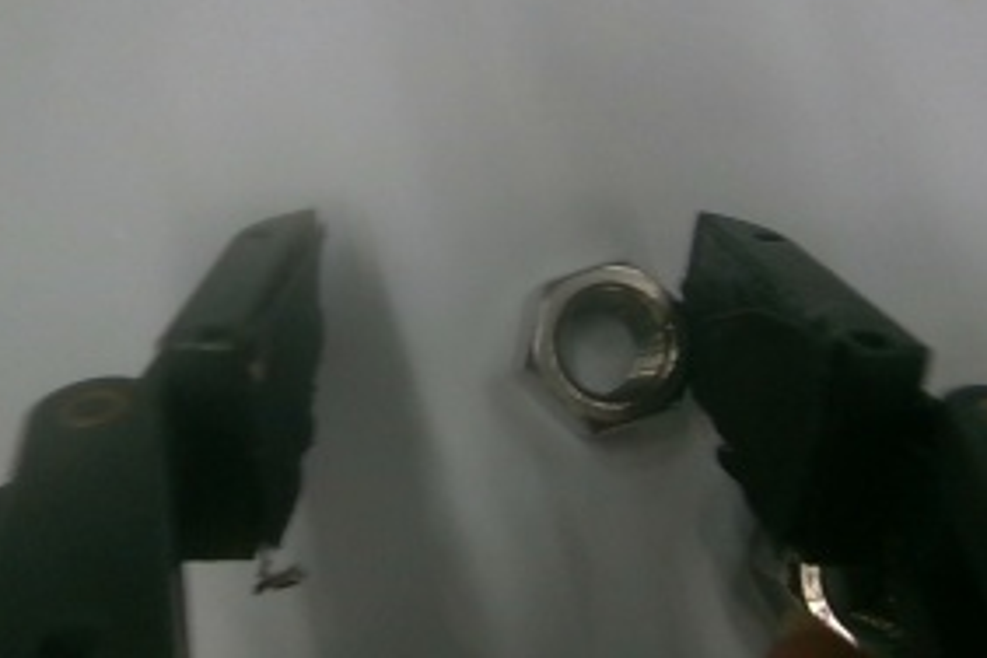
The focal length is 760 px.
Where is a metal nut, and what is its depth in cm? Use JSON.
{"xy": [610, 292], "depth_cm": 11.0}
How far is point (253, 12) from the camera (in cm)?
12.3
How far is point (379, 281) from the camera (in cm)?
11.4
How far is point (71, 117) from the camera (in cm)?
11.9
